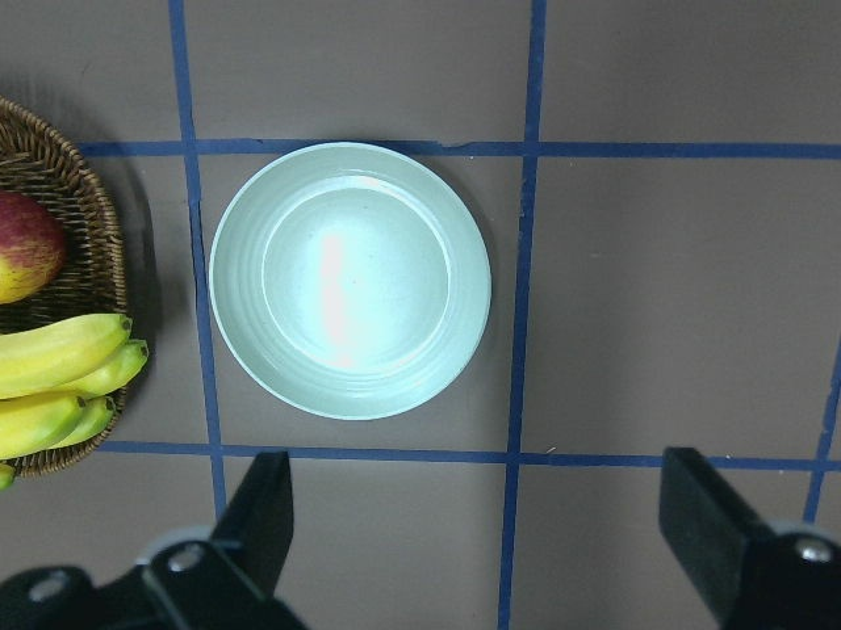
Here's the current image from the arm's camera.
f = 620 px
Can I get the width of the pale mint plate at (348, 281)? -> The physical width of the pale mint plate at (348, 281) comes out to 19.7cm.
Quick one: depth of the pale mint plate at (348, 281)? -> The camera's distance to the pale mint plate at (348, 281) comes out to 44.5cm.
